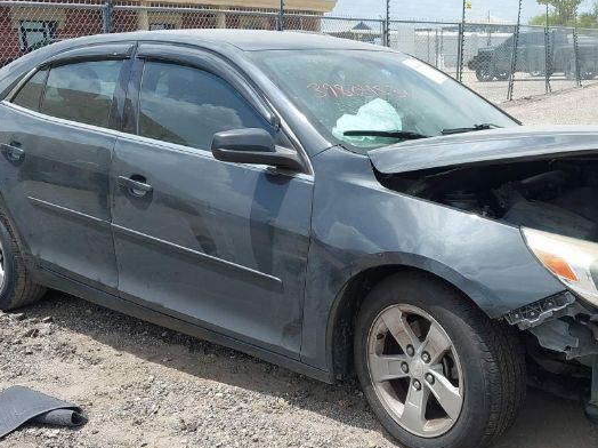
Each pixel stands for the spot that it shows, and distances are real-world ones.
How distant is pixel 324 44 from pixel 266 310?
1598 mm

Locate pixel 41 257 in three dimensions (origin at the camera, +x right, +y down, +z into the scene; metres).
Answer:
(-1.41, 0.19, 4.33)

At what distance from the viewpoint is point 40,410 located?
3.48 m

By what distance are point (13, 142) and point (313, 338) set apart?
88.6 inches

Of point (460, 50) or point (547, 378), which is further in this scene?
point (460, 50)

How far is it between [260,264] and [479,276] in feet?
3.32

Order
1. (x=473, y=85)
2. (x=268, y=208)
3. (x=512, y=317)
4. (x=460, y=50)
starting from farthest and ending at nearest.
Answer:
(x=473, y=85) > (x=460, y=50) > (x=268, y=208) > (x=512, y=317)

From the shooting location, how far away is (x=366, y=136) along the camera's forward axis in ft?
11.0

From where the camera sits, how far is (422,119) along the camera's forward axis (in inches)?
145

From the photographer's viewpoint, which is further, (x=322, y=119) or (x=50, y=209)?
(x=50, y=209)

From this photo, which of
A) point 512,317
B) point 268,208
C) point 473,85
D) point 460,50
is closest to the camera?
point 512,317

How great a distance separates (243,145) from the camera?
3.13m

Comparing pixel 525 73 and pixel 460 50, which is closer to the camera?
pixel 460 50

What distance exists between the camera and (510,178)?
3.27 m

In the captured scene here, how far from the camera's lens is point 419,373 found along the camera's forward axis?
2930 mm

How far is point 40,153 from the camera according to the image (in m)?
4.22

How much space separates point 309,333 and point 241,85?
117 centimetres

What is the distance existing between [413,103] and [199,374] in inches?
68.3

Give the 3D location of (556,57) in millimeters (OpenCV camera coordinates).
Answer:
(8807, -5699, 25445)

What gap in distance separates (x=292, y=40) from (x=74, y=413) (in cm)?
212

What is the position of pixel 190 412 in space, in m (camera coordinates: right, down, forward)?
(-0.49, 0.85, 3.50)

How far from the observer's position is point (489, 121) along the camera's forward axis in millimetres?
4014

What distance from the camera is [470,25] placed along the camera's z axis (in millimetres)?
16237
